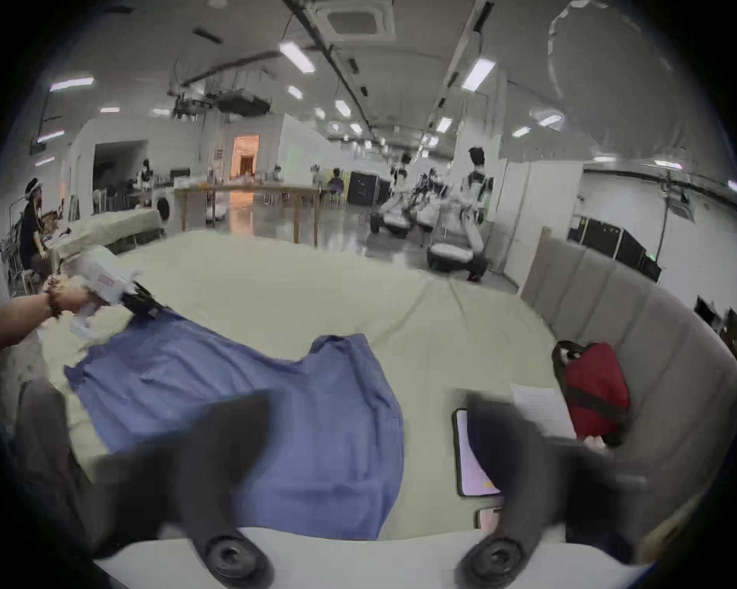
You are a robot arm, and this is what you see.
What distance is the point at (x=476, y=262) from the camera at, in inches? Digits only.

85.7

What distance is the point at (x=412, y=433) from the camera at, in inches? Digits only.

11.7

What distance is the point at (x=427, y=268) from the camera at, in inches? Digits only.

100.8

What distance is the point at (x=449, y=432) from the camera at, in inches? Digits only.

11.9

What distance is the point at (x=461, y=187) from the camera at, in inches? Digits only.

79.7

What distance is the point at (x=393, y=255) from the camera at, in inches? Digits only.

110.7

